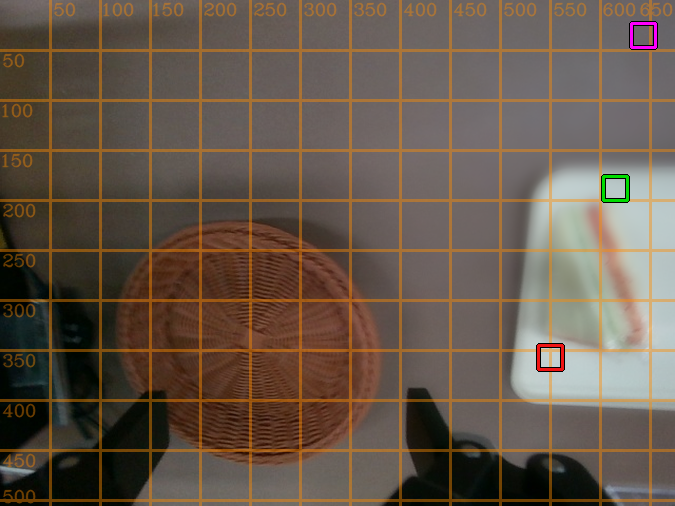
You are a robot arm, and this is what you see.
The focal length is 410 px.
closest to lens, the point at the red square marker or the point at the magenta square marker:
The point at the magenta square marker.
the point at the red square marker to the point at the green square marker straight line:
0.194m.
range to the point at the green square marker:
0.403m.
